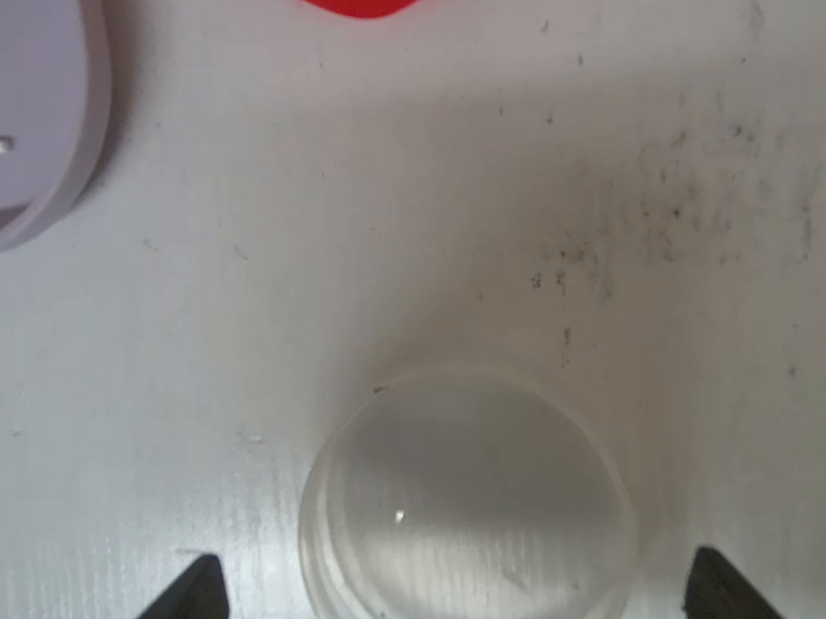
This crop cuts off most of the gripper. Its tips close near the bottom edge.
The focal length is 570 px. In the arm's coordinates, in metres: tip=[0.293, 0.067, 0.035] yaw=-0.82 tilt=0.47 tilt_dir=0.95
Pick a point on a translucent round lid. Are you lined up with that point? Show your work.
Translucent round lid: at (466, 514)
Going straight down, the gripper lands at: (459, 519)
Offset right in the image ≈ 0.001 m
Offset up in the image ≈ 0.001 m
Image right, in the arm's axes = (cos(yaw), sin(yaw)) = (cos(-0.82), sin(-0.82)) = (0.682, -0.731)
Image up, in the arm's axes = (-sin(yaw), cos(yaw)) = (0.731, 0.682)
Move = offset right × image right + offset up × image up = 0.001 × (0.682, -0.731) + 0.001 × (0.731, 0.682) = (0.001, 0.000) m
Target = tip + move = (0.293, 0.067) + (0.001, 0.000) = (0.294, 0.067) m
Length of the move = √(0.001² + 0.000²) = 0.001 m
Lined up (within 0.02 m)? 0.001 < 0.02, so yes
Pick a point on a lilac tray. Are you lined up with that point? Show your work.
Lilac tray: at (17, 78)
Going straight down, the gripper lands at: (459, 519)
Offset right in the image ≈ -0.099 m
Offset up in the image ≈ 0.089 m
Image right, in the arm's axes = (cos(yaw), sin(yaw)) = (cos(-0.82), sin(-0.82)) = (0.682, -0.731)
Image up, in the arm's axes = (-sin(yaw), cos(yaw)) = (0.731, 0.682)
Move = offset right × image right + offset up × image up = -0.099 × (0.682, -0.731) + 0.089 × (0.731, 0.682) = (-0.002, 0.133) m
Target = tip + move = (0.293, 0.067) + (-0.002, 0.133) = (0.291, 0.200) m
Length of the move = √((-0.002)² + 0.133²) = 0.133 m
Lined up (within 0.02 m)? 0.133 ≥ 0.02, so no
